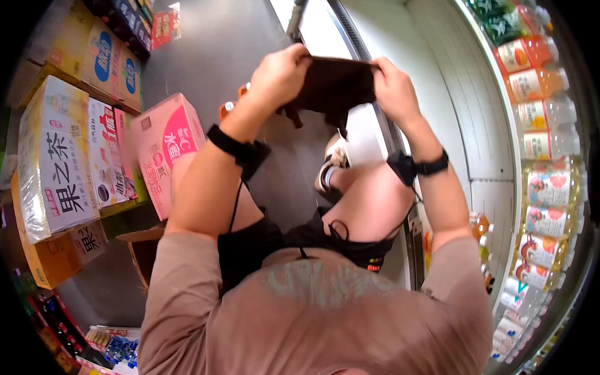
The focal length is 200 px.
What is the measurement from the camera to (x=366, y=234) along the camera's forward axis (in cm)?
44.0

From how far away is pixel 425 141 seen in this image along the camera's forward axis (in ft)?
0.844

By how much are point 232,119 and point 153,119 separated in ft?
1.785

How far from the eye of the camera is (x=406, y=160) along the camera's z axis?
12.28 inches

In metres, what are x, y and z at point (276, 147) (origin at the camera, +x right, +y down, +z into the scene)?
(-0.106, -0.183, 0.886)

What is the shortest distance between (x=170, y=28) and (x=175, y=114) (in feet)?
2.372

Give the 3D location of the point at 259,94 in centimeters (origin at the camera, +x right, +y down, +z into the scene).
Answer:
(-5.5, -12.5, 24.3)

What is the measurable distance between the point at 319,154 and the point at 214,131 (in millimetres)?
684

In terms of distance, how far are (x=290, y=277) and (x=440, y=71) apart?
3.176 ft

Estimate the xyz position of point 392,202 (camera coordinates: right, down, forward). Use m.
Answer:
(0.211, 0.036, 0.418)

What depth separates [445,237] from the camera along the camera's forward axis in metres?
0.283

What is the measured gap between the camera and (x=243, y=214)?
1.283 ft

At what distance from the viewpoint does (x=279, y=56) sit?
24.4 cm

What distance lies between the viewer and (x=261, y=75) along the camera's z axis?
0.249m

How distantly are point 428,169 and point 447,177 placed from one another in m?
0.040

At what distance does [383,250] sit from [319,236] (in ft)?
0.583

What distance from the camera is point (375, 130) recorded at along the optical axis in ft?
1.799

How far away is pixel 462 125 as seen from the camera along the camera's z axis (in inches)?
25.44
